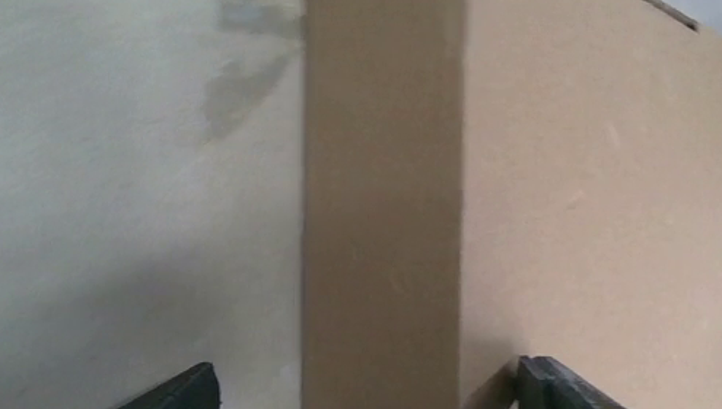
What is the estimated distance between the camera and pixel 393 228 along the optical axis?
6.03 inches

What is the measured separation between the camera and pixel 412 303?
0.15 meters

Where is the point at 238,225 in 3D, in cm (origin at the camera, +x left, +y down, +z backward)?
(3.2, 0.6, -16.8)

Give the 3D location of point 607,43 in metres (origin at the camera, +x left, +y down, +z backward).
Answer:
(-0.070, -0.045, -0.176)

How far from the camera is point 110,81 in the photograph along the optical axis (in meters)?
0.15

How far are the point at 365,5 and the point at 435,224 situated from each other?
0.06 meters

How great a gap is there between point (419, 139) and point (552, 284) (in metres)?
0.05

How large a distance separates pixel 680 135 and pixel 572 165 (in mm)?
66

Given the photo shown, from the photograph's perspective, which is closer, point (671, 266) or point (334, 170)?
point (334, 170)

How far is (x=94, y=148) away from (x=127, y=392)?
57mm

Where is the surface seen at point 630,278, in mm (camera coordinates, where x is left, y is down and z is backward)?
(-81, 22, -181)

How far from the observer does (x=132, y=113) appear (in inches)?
6.00

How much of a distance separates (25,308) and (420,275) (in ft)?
0.28

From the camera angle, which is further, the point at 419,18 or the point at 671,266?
the point at 671,266

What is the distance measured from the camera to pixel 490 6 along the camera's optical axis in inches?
5.75

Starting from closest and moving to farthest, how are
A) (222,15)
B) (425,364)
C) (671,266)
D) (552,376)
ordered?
(552,376)
(425,364)
(222,15)
(671,266)

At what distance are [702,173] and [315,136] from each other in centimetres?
13.7

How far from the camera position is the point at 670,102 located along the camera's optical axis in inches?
7.85

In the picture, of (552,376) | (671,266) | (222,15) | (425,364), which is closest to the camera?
(552,376)

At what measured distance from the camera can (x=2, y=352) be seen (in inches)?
5.23

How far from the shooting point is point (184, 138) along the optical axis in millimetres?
160

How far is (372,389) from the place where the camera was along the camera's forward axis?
155 mm

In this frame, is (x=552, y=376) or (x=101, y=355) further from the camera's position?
(x=101, y=355)
